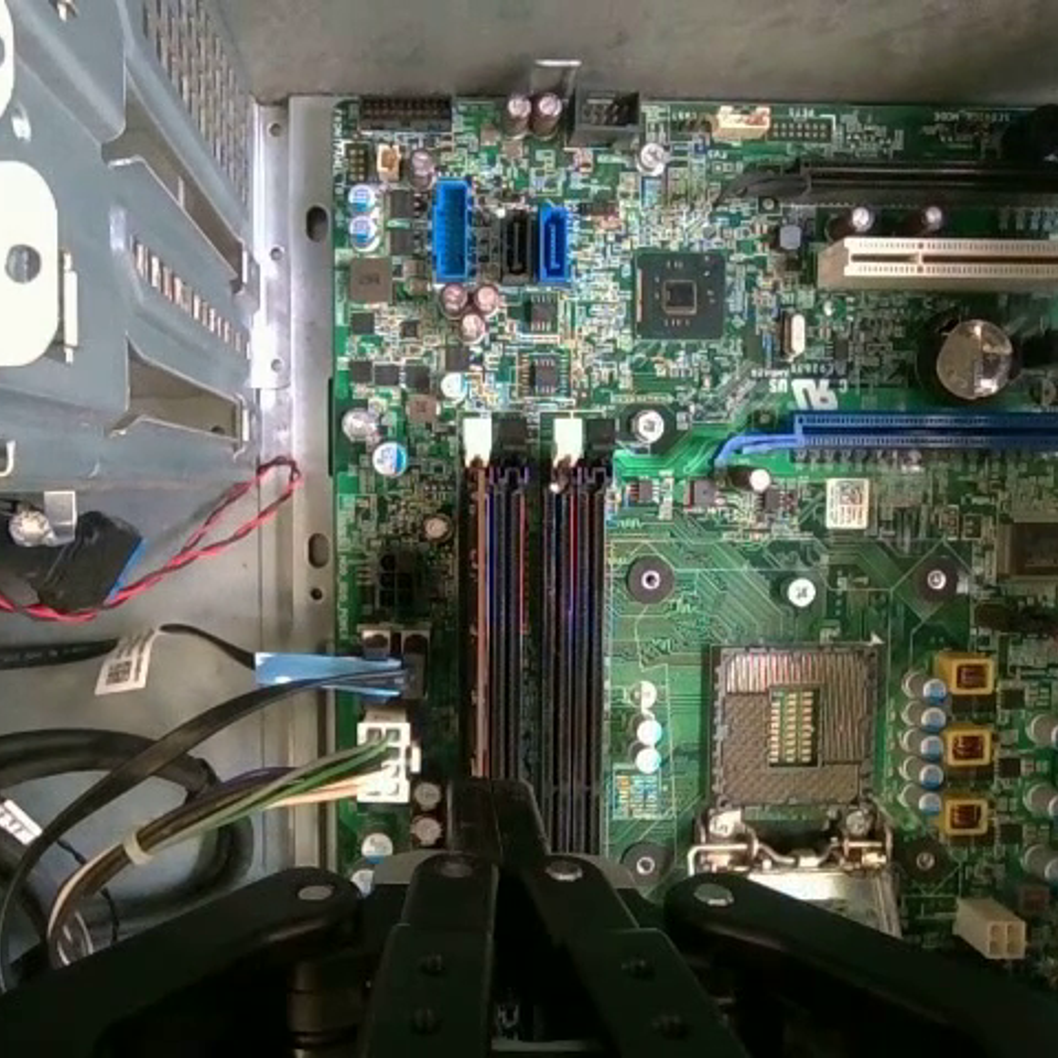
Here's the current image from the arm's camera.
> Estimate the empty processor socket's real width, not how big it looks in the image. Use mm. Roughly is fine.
41 mm
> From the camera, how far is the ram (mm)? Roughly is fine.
212 mm
